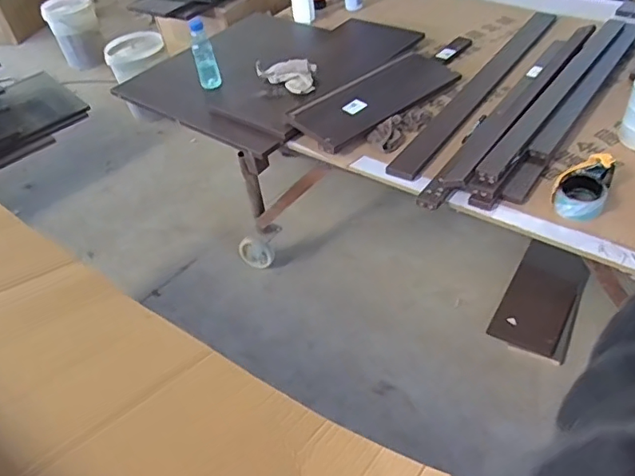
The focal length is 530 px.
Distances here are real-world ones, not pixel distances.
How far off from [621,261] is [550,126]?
41.7 cm

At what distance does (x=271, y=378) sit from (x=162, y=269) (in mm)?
731

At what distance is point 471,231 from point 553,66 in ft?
2.047

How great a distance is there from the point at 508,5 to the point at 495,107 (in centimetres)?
91.4

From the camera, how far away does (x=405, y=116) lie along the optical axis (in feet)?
4.850

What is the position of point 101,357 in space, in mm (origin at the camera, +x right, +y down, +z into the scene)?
(-359, 199, 873)

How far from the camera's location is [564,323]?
165.2 centimetres

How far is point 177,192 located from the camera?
2427mm

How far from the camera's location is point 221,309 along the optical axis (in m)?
1.991

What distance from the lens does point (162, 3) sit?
2.322 metres

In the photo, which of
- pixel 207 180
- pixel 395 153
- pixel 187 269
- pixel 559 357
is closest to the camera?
pixel 395 153

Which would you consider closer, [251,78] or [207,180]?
[251,78]

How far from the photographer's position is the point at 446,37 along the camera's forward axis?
191.4 cm

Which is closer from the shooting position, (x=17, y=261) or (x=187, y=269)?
(x=17, y=261)

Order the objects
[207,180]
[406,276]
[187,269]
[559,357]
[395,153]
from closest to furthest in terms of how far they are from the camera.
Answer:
1. [395,153]
2. [559,357]
3. [406,276]
4. [187,269]
5. [207,180]

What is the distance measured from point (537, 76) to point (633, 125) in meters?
0.357

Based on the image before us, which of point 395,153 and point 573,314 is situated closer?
point 395,153

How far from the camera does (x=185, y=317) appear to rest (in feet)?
6.602

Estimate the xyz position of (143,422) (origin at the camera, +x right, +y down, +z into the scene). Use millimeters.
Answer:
(-255, 271, 762)

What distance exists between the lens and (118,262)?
87.72 inches

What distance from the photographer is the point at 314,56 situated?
207.2 centimetres

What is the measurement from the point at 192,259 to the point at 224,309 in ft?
0.950

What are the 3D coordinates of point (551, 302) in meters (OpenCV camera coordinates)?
(0.748, 0.207, 1.690)
